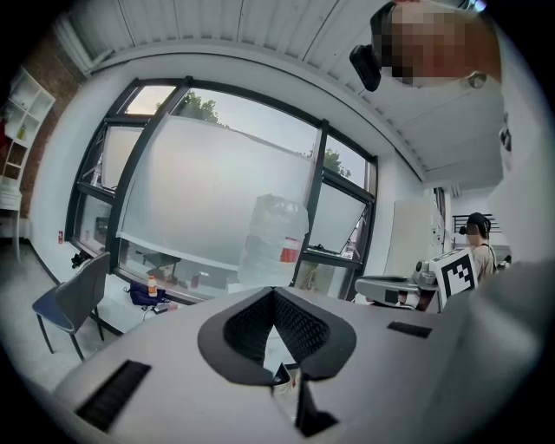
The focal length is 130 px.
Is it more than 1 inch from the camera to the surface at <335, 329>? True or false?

true

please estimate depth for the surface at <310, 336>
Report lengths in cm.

The camera is 6.2 centimetres from the surface at <310, 336>.

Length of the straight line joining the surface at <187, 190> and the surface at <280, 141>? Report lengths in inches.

The distance is about 38.6 inches.

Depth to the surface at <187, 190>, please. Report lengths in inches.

Estimated at 37.9 inches.

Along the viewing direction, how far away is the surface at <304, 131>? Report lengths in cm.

I'd say 127.1 centimetres.

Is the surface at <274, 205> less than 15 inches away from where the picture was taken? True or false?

false

